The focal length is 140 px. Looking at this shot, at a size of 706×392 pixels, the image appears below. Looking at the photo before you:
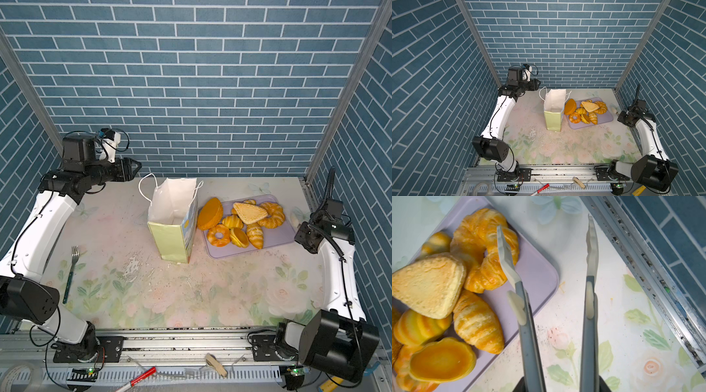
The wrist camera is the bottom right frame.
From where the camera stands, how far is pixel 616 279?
0.816 ft

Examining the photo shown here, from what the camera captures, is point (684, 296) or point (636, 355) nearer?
point (636, 355)

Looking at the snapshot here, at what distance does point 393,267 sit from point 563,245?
1.274ft

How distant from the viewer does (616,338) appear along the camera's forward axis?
0.239 m

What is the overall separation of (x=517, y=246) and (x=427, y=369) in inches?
9.55

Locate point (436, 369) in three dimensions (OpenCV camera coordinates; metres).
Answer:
(-0.186, 0.117, 0.242)

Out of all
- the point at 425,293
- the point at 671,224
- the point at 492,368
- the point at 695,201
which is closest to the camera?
the point at 695,201

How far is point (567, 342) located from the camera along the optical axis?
256mm

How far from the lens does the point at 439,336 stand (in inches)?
11.21

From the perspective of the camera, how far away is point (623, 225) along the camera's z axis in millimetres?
288

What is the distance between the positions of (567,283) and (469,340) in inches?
7.79

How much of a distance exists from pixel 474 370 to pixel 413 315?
0.458 feet

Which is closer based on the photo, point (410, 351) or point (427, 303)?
point (427, 303)

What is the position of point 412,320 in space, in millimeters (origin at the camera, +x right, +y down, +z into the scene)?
(-233, 44, 259)

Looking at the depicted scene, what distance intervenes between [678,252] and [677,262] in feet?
0.076

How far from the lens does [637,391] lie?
0.224 metres

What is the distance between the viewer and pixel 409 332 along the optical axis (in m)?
0.254

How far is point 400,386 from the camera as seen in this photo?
0.288m

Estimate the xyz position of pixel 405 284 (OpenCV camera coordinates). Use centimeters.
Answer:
(-23.4, -1.3, 25.3)

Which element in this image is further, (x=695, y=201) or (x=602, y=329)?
(x=602, y=329)

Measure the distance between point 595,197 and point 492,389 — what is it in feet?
1.365

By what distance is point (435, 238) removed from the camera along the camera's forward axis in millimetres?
295

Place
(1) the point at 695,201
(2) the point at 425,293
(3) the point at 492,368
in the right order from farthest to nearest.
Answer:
(3) the point at 492,368 > (2) the point at 425,293 > (1) the point at 695,201
